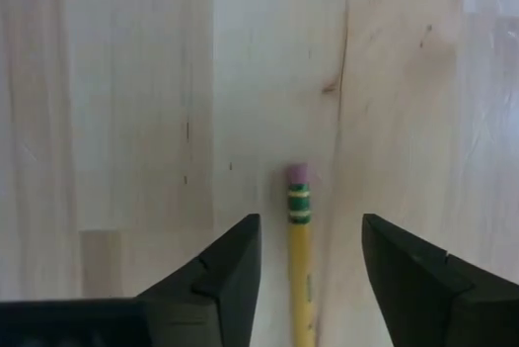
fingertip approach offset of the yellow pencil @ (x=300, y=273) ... 0.5 cm.
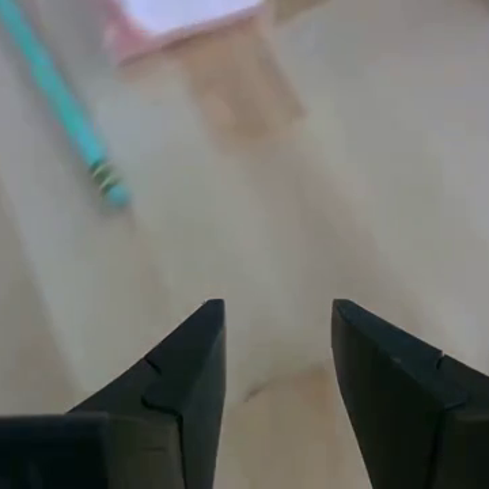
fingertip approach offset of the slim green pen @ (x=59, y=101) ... 11.0 cm.
